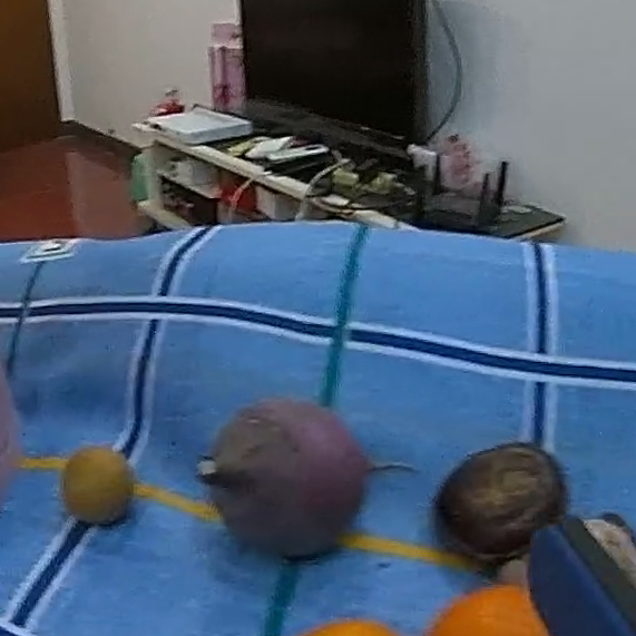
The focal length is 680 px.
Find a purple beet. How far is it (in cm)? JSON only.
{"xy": [291, 477], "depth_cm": 19.7}
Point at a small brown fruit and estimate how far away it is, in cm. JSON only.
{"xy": [96, 483], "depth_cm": 22.7}
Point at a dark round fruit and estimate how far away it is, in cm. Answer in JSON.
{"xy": [502, 498], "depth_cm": 20.0}
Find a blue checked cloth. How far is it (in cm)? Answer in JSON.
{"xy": [597, 371], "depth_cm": 23.6}
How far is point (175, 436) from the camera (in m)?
0.26
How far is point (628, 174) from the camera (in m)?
1.27
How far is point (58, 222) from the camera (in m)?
2.91
